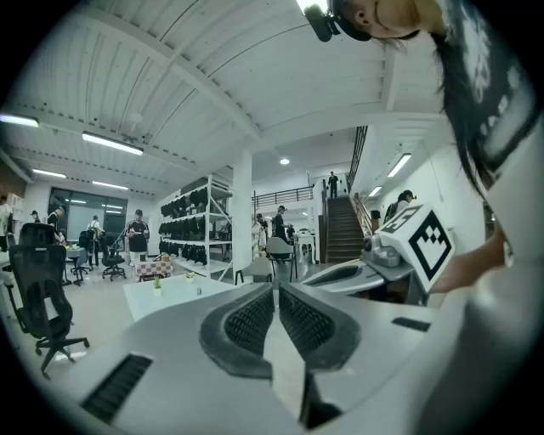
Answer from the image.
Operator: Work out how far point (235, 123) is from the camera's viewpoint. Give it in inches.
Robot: ~74.1 inches.
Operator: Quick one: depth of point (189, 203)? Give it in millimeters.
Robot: ~2292 millimeters.
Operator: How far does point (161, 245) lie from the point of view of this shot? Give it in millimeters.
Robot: ~2384 millimeters.
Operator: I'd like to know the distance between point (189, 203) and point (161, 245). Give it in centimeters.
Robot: ~130.3 centimeters.
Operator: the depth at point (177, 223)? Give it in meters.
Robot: ~2.082 meters.
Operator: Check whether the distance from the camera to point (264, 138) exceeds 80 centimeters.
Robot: Yes.
